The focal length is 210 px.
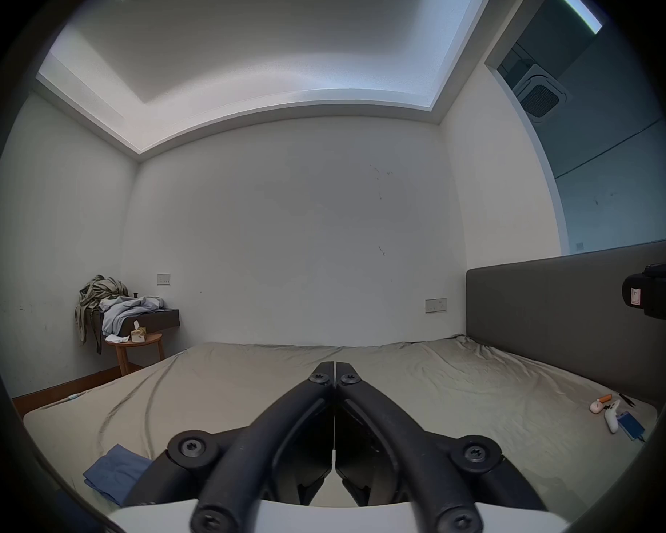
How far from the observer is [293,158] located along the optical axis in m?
1.456

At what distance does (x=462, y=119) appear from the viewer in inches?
44.17

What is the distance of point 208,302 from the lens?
137.2 centimetres

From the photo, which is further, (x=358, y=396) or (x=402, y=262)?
(x=402, y=262)

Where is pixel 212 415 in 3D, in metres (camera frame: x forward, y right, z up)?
(0.497, -0.407, -0.494)

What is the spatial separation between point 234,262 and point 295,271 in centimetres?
46.4

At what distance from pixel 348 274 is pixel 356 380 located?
1.292 metres

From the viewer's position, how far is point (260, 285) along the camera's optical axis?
137.6 centimetres

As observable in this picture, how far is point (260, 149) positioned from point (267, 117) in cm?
31.8

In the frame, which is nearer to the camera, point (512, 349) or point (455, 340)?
point (512, 349)

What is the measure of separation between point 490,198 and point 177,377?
6.611ft

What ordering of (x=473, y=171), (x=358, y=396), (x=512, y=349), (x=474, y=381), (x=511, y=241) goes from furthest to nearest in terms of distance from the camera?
(x=473, y=171), (x=511, y=241), (x=512, y=349), (x=474, y=381), (x=358, y=396)

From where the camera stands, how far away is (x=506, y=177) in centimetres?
84.3

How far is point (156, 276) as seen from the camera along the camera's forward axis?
1391 millimetres

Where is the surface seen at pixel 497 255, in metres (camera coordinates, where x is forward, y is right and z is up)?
(1.010, 1.010, 0.074)

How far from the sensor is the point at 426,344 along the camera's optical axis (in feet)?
4.069

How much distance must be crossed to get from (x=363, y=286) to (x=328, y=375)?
4.237ft

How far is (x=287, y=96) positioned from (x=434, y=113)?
1.275m

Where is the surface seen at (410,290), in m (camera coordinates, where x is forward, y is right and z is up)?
(1.353, 0.535, -0.164)

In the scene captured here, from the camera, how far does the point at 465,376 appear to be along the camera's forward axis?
70.6 centimetres

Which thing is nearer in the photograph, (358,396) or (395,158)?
(358,396)

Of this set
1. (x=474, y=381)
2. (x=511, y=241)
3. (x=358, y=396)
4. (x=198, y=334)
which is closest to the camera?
(x=358, y=396)

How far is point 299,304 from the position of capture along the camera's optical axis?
1.360m
